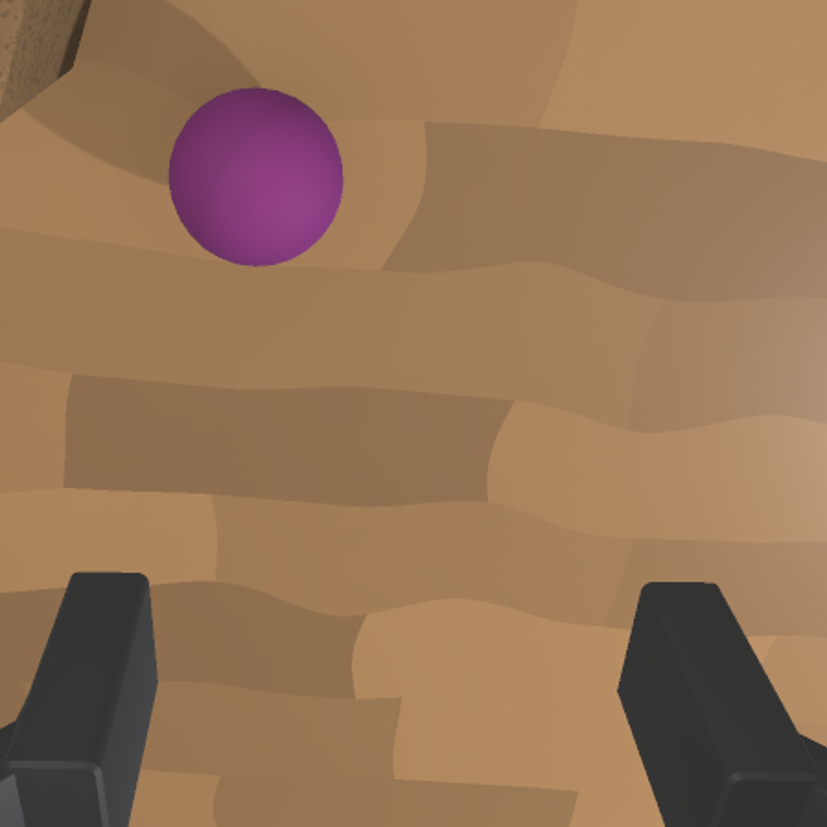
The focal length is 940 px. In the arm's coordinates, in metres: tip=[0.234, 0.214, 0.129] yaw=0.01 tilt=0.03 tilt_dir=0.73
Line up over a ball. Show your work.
Ball: at (256, 177)
Where the gripper would land: (344, 231)
Offset right in the picture ≈ -0.023 m
Offset up in the picture ≈ 0.026 m
Picture right, in the arm's axes = (cos(yaw), sin(yaw)) = (cos(0.01), sin(0.01)) = (1.000, 0.010)
Picture up, in the arm's axes = (-sin(yaw), cos(yaw)) = (-0.010, 1.000)
Move = offset right * picture right + offset up * picture up = -0.023 * (1.000, 0.010) + 0.026 * (-0.010, 1.000) = (-0.023, 0.026) m
Target = tip + move = (0.234, 0.214) + (-0.023, 0.026) = (0.211, 0.240) m
Length of the move = sqrt((-0.023)^2 + 0.026^2) = 0.035 m
Lined up already (within 0.02 m)? 0.035 >= 0.02, so no
